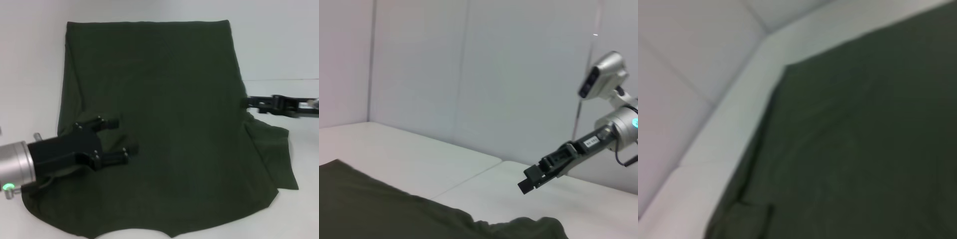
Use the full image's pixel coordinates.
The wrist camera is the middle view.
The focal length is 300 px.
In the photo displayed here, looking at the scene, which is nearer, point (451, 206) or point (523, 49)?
point (451, 206)

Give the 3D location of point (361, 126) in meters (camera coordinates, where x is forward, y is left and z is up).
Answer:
(1.100, 0.409, -0.017)

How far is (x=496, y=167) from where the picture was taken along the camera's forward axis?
84.3cm

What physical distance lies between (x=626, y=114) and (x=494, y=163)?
431 millimetres

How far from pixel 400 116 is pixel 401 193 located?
0.550 meters

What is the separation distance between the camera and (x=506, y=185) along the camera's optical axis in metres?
0.726

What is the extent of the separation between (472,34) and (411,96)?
12.57 inches

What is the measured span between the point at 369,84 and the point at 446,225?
800 mm

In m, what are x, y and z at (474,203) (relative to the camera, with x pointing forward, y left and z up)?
(0.612, 0.001, -0.166)

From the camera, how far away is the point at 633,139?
1.686 ft

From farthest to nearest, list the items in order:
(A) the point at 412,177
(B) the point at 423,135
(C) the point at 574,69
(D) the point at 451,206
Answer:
(B) the point at 423,135 → (C) the point at 574,69 → (A) the point at 412,177 → (D) the point at 451,206

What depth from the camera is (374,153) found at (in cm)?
83.9

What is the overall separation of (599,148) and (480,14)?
0.579m

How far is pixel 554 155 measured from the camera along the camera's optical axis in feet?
1.650

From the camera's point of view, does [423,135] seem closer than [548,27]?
No

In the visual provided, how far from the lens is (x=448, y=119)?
1.028 m

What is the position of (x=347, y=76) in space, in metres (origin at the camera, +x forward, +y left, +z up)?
(1.069, 0.443, 0.158)

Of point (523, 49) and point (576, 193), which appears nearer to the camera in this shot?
point (576, 193)

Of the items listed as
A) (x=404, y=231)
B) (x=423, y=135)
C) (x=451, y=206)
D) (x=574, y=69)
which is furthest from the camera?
(x=423, y=135)

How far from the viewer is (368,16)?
1.097m

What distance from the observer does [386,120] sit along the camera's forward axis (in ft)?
3.784

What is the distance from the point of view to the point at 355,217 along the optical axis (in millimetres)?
511

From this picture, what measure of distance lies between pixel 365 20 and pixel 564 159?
35.55 inches
